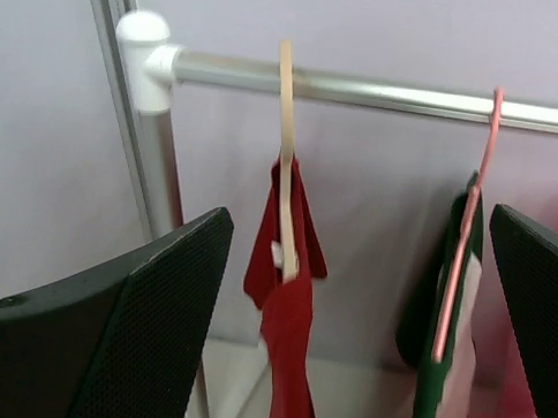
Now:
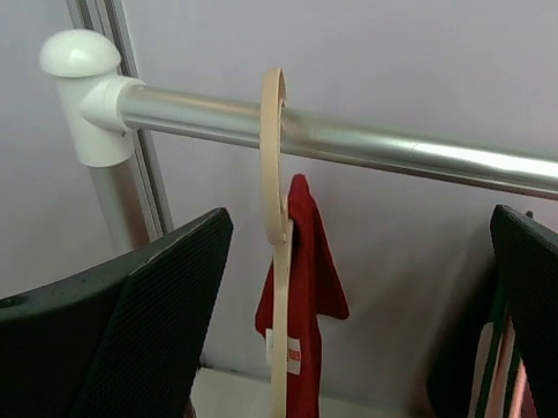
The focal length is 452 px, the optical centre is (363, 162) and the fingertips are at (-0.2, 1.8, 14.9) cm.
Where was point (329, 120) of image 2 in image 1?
[324, 72]
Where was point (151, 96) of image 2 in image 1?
[196, 57]
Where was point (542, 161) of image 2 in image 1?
[477, 99]
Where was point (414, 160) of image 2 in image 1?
[385, 100]
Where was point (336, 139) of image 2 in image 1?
[328, 87]
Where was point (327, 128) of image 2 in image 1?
[323, 79]
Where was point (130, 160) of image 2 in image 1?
[170, 111]
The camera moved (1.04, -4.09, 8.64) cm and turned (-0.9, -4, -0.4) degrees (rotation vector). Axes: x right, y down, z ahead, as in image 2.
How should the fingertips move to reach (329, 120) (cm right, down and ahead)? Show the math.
Same point in image 1: (324, 72)
Lens distortion: small
Without the rotation = (324, 72) rotated by (0.9, 4, 0.4) degrees = (356, 65)
Disparity in y = 65 - 120 = -55 px
Pixels from centre = 65 - 162 = -97 px
Depth = (focal length · move down - pixels from centre · move ahead) / disparity = (452 · (-4.09) - (-97) · 8.64) / (-55) = (-1848.68 - (-838.08)) / (-55) = -1010.6 / (-55) = 18.4 cm
Right of the camera = (x - centre x) · depth / focal length = (329 - 363) · 18.4 / 452 = -1.4 cm
Down from the camera = (y - centre y) · depth / focal length = (120 - 162) · 18.4 / 452 = -1.7 cm
Offset = (right, down, depth) - fingertips = (-1.4, -1.7, 18.4) - (-0.2, 1.8, 14.9) = (-1.2, -3.5, 3.5) cm
Would the fingertips close on that exact spot? no
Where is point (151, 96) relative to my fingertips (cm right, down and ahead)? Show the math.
Same point in image 1: (196, 57)
Lens distortion: small
Without the rotation = (196, 57) rotated by (0.9, 4, 0.4) degrees = (231, 51)
Disparity in x = 231 - 151 = 80 px
Pixels from centre = 231 - 363 = -132 px
Depth = (focal length · move right - pixels from centre · move ahead) / disparity = (452 · 1.04 - (-132) · 8.64) / 80 = (470.08 - (-1140.48)) / 80 = 1610.56 / 80 = 20.1 cm
Right of the camera = (x - centre x) · depth / focal length = (151 - 363) · 20.1 / 452 = -9.4 cm
Down from the camera = (y - centre y) · depth / focal length = (96 - 162) · 20.1 / 452 = -2.9 cm
Offset = (right, down, depth) - fingertips = (-9.4, -2.9, 20.1) - (-0.2, 1.8, 14.9) = (-9.2, -4.7, 5.2) cm
Would the fingertips close on that exact spot? no
